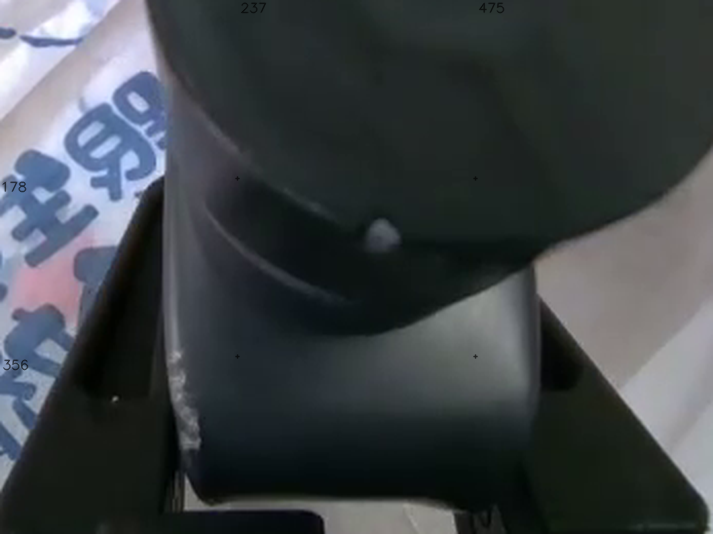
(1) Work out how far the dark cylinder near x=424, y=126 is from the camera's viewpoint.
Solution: 4.5 centimetres
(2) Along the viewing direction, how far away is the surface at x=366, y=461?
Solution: 7.0 centimetres
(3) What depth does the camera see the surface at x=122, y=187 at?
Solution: 16.3 centimetres
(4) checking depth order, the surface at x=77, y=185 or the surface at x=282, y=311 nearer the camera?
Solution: the surface at x=282, y=311
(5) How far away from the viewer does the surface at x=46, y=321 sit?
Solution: 15.0 centimetres
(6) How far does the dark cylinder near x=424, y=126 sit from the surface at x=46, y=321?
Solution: 13.2 centimetres
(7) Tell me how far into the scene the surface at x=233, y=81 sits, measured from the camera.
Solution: 4.3 centimetres
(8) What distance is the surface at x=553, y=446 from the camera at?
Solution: 8.5 centimetres
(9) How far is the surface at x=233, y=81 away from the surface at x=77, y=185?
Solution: 13.2 centimetres
